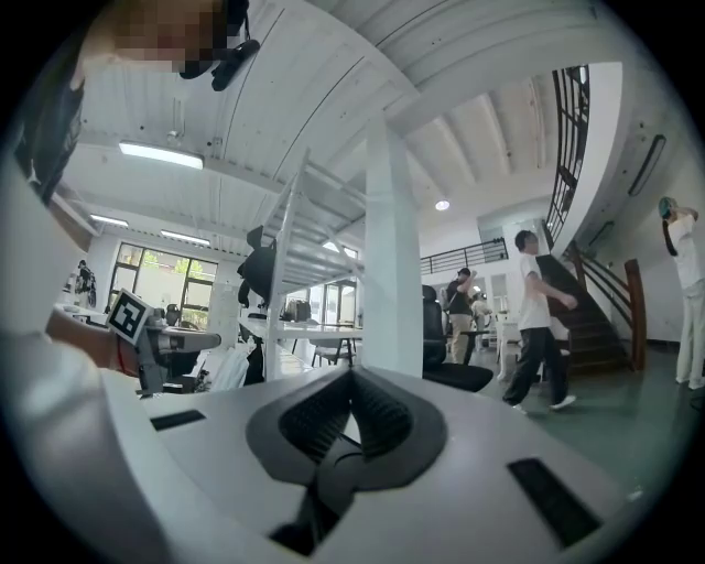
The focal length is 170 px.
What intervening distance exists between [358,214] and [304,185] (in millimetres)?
455

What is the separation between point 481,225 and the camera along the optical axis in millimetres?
4811

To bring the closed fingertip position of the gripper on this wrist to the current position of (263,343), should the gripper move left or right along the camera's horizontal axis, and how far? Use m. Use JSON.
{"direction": "left", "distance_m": 0.351}

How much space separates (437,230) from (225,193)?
22.769 feet

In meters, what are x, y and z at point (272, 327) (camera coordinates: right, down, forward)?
(-0.308, 0.167, 0.565)

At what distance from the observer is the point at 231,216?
267.7cm

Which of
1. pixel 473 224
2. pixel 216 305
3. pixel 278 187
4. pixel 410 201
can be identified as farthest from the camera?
pixel 473 224

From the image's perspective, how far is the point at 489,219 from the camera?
460.8cm

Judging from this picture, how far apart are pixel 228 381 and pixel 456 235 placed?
7.179 metres

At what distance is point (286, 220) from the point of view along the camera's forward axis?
65.5cm

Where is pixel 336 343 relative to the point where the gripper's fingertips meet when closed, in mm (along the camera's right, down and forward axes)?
(-179, 542, 1462)

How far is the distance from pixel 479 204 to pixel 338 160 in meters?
5.790

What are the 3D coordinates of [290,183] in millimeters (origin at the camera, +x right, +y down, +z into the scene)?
(-383, -587, 847)

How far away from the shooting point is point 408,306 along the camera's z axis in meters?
0.748

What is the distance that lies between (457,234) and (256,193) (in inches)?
257.49

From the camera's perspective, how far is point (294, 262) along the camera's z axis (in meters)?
1.041

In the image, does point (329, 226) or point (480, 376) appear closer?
point (480, 376)

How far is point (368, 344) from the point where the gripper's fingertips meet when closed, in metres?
0.716

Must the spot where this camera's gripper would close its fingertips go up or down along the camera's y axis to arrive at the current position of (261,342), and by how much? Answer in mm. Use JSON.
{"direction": "down", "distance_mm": 182}

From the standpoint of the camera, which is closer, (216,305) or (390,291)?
(390,291)

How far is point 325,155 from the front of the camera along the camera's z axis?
165.4cm

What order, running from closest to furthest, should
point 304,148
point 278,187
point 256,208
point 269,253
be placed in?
1. point 269,253
2. point 304,148
3. point 278,187
4. point 256,208

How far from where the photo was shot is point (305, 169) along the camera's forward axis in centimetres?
74.8

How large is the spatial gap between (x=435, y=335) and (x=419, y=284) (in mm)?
666

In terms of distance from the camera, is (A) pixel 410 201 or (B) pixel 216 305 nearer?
(A) pixel 410 201

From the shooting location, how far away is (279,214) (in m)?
1.158

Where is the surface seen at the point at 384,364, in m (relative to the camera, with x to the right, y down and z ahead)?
(0.131, 0.358, 0.679)
